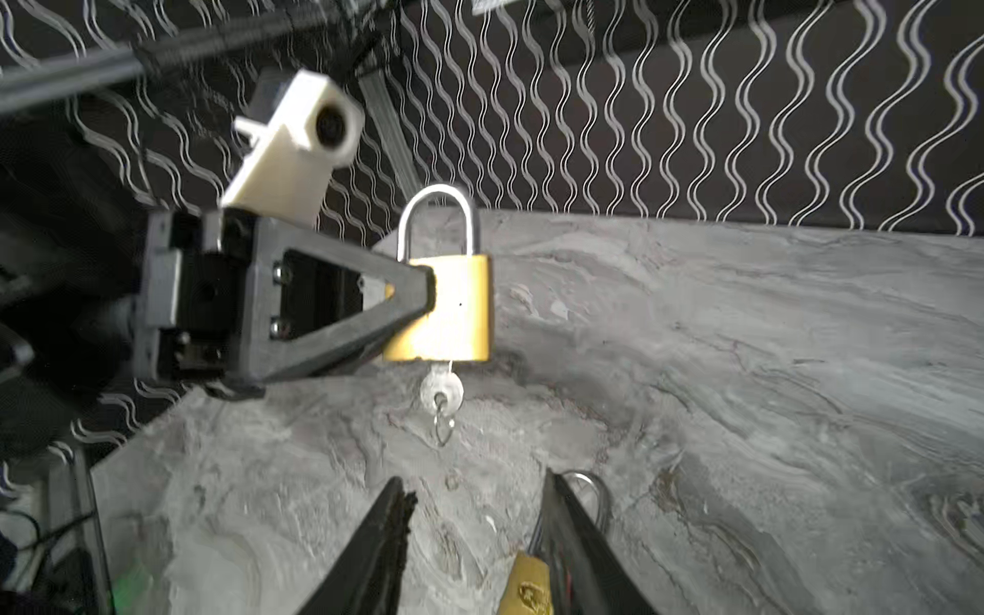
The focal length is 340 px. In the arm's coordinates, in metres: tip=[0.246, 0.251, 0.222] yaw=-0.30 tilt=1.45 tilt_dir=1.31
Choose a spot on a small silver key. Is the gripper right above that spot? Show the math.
Small silver key: at (442, 391)
Spot straight below the gripper: below the image
Error right in the image ≈ -0.014 m
Error up in the image ≈ 0.046 m
Image right, in the arm's axes = (cos(yaw), sin(yaw)) = (cos(-0.30), sin(-0.30)) = (0.955, -0.296)
Image up, in the arm's axes = (-sin(yaw), cos(yaw)) = (0.296, 0.955)
Move = error right × image right + error up × image up = -0.014 × (0.955, -0.296) + 0.046 × (0.296, 0.955) = (0.000, 0.048) m
Target = tip + move = (0.246, 0.251) + (0.000, 0.048) = (0.246, 0.299) m
Distance to move = √(0.000² + 0.048²) = 0.048 m
Lined up (within 0.02 m)? 0.048 ≥ 0.02, so no
